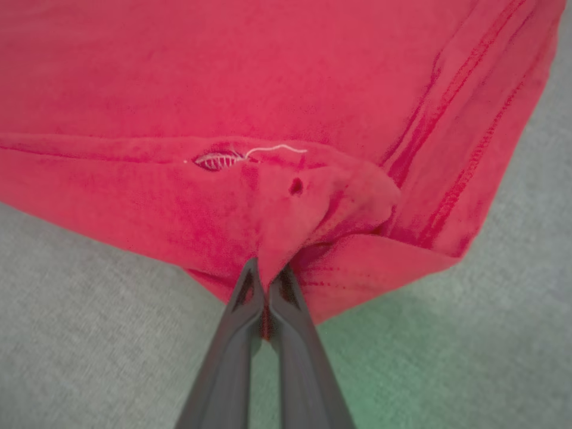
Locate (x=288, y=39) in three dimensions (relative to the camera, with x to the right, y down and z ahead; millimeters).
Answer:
(1, -75, 125)

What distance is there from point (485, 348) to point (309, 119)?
0.111 meters

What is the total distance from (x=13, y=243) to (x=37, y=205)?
0.028 meters

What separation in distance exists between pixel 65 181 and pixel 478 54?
0.175 m

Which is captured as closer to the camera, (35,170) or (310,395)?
(310,395)

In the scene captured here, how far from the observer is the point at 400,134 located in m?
0.117

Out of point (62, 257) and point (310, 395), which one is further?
point (62, 257)

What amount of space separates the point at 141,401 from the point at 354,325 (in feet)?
0.299

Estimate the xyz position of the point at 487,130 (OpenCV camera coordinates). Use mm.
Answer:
(76, -32, 117)

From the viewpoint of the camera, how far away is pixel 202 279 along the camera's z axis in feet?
0.367

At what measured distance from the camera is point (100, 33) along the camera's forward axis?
131 mm

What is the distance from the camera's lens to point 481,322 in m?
0.119

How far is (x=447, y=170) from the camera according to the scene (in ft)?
0.376

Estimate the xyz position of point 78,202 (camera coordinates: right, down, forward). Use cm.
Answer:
(-8.6, -0.5, 11.3)

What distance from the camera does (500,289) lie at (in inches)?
4.82

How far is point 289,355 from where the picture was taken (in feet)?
0.215

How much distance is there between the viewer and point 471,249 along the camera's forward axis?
125 millimetres

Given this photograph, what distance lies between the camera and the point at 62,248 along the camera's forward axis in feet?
0.402

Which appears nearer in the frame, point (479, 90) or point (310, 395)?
point (310, 395)

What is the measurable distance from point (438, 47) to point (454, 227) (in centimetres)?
7.4

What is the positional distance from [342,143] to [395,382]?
0.093 metres
